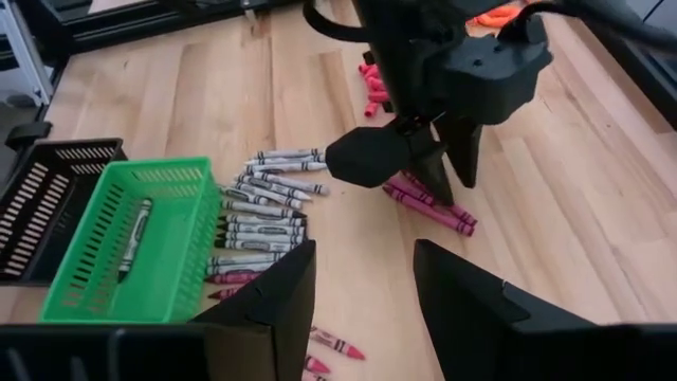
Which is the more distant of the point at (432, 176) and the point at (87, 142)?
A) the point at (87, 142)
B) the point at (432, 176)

A

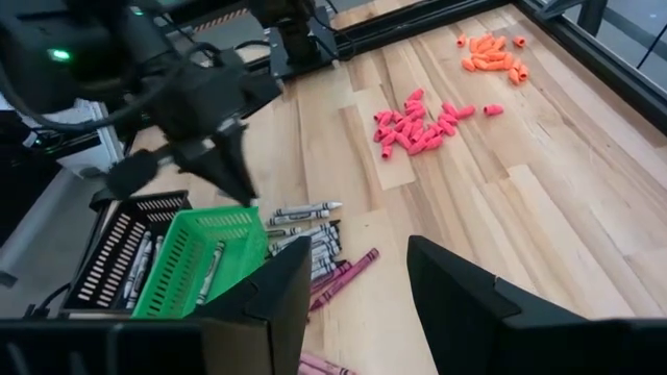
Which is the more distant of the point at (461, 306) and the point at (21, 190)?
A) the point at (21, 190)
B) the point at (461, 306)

A

